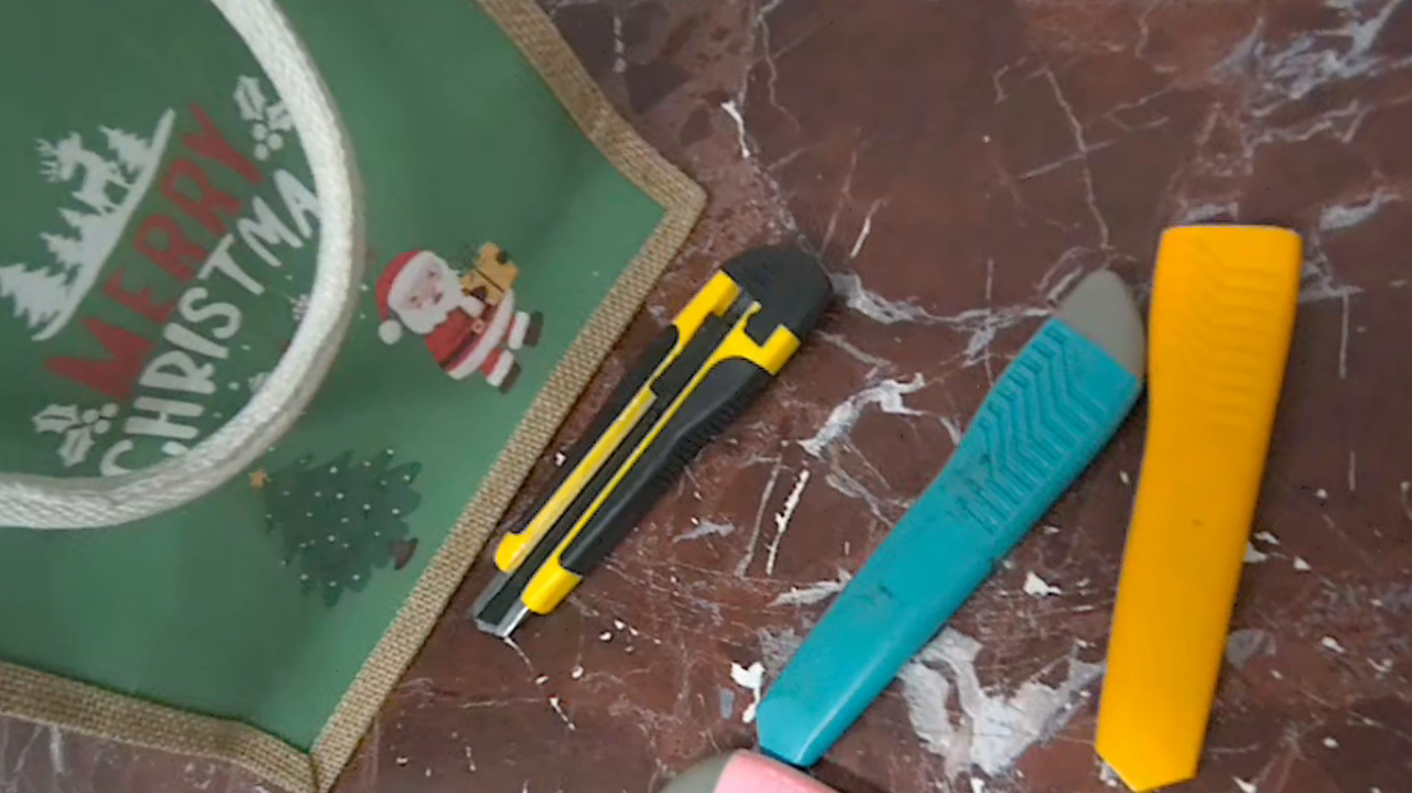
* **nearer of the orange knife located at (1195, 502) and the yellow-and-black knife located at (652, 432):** the orange knife
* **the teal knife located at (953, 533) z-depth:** 11.2 in
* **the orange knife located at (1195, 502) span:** 5.4 in
